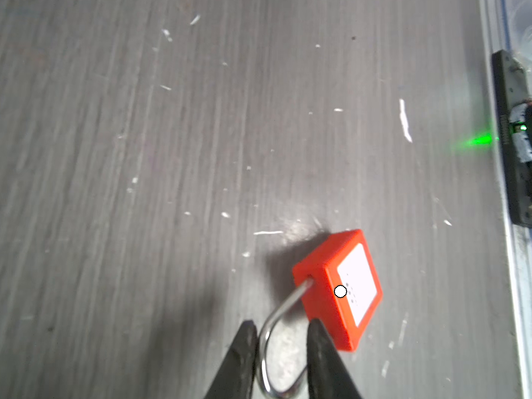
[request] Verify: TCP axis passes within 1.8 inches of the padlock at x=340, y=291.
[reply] Yes.
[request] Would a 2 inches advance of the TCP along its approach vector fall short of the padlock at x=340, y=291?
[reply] No.
